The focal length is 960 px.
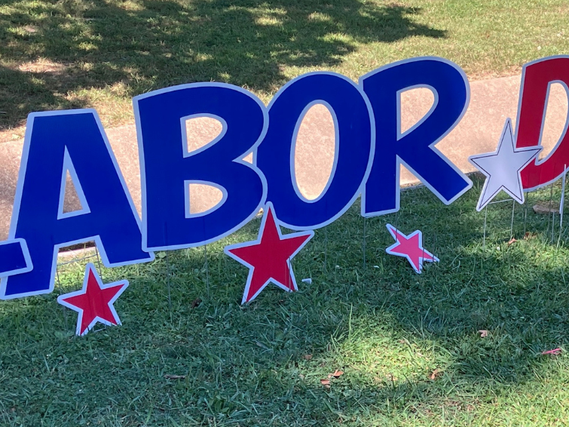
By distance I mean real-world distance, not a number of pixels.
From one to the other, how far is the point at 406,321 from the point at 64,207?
234cm

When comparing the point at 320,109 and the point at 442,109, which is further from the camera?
the point at 320,109

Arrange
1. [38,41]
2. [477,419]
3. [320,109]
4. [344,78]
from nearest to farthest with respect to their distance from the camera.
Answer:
[477,419] → [344,78] → [320,109] → [38,41]

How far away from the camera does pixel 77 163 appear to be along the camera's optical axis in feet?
11.8

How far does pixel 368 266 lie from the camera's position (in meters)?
4.34

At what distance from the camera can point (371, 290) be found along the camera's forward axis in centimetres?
412

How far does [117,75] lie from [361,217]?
9.51 ft

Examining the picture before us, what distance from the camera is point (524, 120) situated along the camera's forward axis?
4.30 m

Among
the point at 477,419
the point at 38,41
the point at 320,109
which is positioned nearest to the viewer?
the point at 477,419

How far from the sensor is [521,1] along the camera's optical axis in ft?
32.6

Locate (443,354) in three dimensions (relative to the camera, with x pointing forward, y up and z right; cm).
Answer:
(358, -53, 60)

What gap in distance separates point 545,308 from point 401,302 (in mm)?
604

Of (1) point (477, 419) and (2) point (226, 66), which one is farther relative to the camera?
(2) point (226, 66)

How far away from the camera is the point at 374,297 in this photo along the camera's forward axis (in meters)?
4.05

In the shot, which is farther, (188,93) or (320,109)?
(320,109)

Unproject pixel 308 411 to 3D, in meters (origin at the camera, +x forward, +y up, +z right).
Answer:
(3.27, -0.67, 0.09)

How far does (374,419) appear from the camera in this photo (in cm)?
320

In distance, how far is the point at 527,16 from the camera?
938 centimetres

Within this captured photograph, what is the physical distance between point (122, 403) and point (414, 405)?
3.27 ft

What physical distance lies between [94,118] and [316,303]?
1.18 m

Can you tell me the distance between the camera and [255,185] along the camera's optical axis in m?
3.88

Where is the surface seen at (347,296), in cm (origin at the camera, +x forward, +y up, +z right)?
(407, -35, 27)

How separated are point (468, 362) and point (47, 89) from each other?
4351mm
